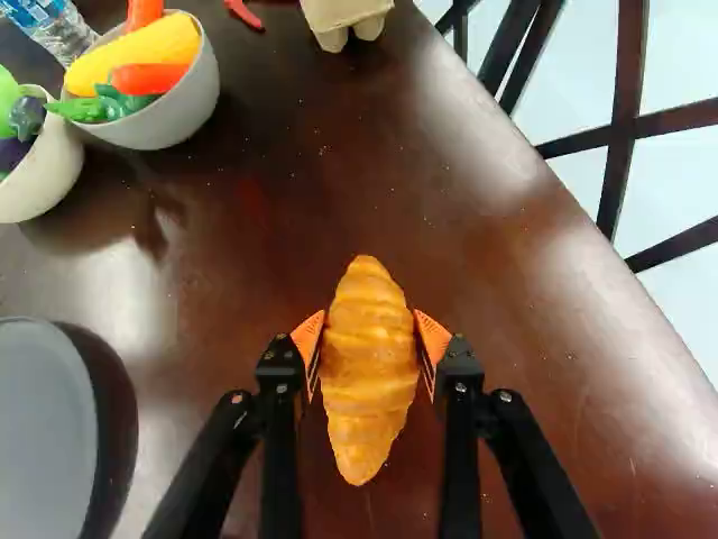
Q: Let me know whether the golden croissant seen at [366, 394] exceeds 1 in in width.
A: yes
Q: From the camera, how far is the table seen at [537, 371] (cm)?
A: about 19.8 cm
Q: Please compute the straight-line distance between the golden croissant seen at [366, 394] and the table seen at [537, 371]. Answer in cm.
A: about 13.5 cm
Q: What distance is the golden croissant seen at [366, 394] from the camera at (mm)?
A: about 154 mm
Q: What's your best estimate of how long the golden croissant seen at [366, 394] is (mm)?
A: about 132 mm
